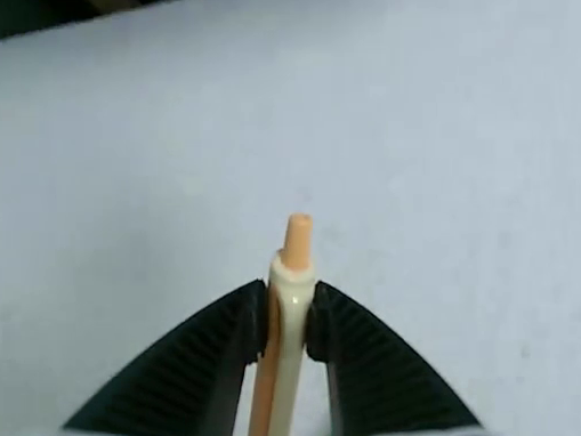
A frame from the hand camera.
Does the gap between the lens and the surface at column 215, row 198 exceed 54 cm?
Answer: no
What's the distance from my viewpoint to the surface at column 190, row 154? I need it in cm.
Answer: 35.4 cm or so.
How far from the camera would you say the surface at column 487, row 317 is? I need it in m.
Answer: Looks like 0.283 m.
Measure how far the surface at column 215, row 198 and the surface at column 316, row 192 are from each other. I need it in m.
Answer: Roughly 0.069 m in a straight line.
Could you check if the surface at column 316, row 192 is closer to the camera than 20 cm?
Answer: no
